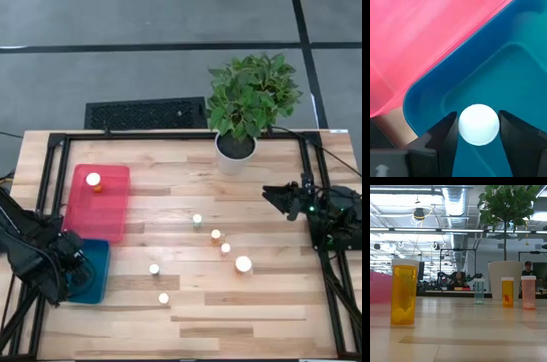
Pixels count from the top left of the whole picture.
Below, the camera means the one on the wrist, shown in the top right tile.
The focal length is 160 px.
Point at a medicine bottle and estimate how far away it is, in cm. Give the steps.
Position in the image: (478, 124)
Edge pixels: (478, 103), (478, 145)
Apparent size = 145 - 103 = 42 px
True size ≈ 2.5 cm
Distance from the camera = focal length * true size / apparent size = 160 * 2.5 / 42 = 9.5 cm
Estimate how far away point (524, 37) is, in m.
0.15
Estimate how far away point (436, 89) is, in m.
0.14
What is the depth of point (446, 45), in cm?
17.7
